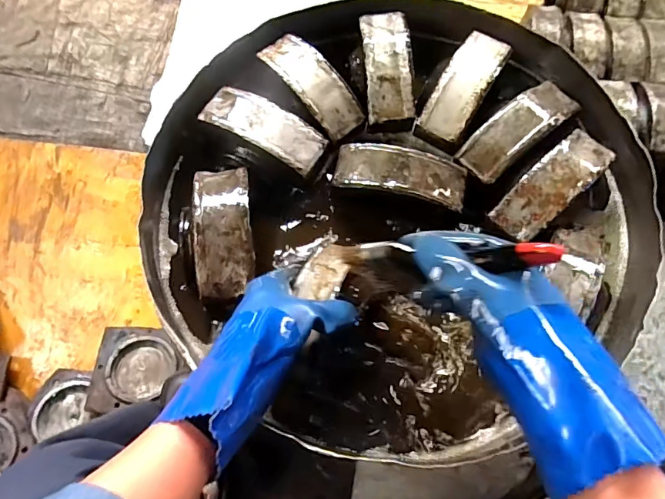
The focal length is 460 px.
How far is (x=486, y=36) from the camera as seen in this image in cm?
60.8

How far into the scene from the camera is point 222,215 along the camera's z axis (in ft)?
1.672

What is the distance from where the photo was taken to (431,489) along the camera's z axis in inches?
29.35

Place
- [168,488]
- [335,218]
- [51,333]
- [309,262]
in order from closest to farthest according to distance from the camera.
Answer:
[168,488] → [309,262] → [335,218] → [51,333]

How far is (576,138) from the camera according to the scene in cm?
54.5

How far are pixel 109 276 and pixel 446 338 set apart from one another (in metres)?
0.725

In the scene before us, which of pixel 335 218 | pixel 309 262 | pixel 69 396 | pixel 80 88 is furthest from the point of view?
pixel 80 88

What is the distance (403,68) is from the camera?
22.93 inches

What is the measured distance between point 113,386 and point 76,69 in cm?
83.9

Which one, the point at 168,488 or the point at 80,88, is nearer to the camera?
the point at 168,488

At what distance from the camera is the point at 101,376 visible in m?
0.822

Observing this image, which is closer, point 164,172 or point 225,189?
point 225,189

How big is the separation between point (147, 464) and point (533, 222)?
450mm

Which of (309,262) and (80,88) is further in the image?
(80,88)

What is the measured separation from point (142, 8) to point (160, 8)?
2.16 inches

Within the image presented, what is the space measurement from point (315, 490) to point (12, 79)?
1243 mm

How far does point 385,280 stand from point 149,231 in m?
0.288

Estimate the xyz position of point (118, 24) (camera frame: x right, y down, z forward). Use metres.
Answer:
(-0.566, -0.597, 1.207)

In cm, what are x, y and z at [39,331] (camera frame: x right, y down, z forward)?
(-59.4, 16.6, 92.3)

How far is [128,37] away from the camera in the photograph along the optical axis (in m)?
1.196

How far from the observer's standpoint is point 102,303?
928 millimetres

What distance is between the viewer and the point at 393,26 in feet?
1.994

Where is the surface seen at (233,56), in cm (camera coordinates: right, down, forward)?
(-12.9, -25.1, 59.3)
